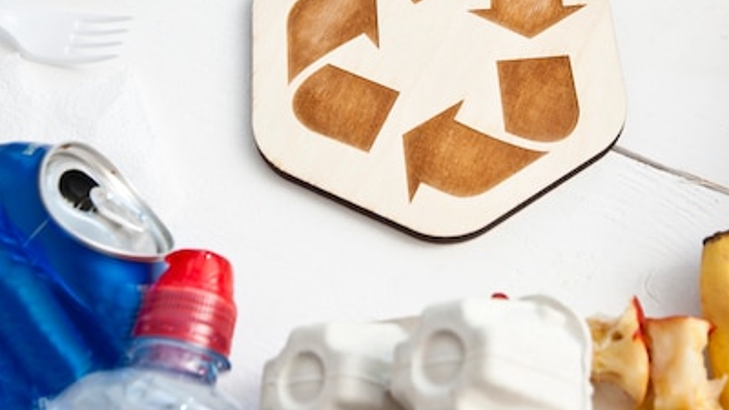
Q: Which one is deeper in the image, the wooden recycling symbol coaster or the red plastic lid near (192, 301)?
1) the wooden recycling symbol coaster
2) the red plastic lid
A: 1
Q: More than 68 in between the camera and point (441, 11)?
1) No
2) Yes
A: 1
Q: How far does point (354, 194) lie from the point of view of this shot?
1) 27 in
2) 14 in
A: 1
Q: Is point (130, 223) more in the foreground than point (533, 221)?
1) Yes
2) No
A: 1
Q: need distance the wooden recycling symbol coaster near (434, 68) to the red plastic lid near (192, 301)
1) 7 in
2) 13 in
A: 1
